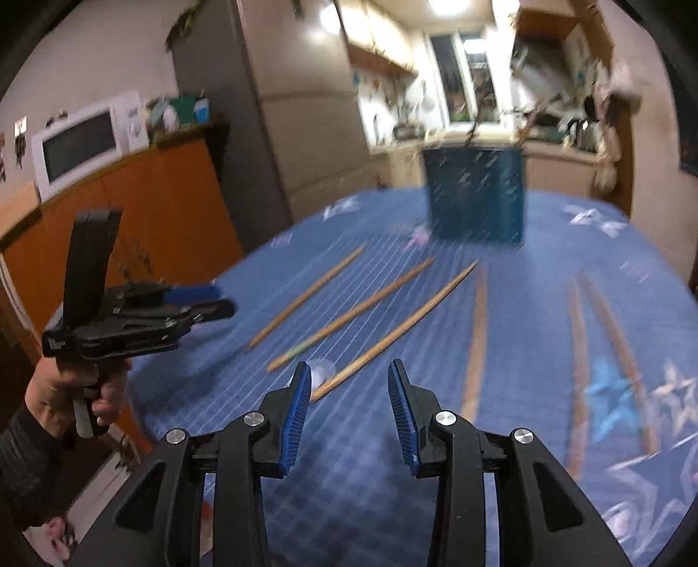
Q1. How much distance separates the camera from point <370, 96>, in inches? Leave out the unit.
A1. 87.3

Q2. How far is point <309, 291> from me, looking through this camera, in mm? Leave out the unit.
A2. 335

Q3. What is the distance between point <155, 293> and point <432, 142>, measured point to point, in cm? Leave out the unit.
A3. 272.3

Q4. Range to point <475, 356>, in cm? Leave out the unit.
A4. 19.0

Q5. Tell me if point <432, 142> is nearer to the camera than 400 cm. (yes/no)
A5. Yes.

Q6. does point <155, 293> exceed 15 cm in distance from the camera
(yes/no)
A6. Yes.

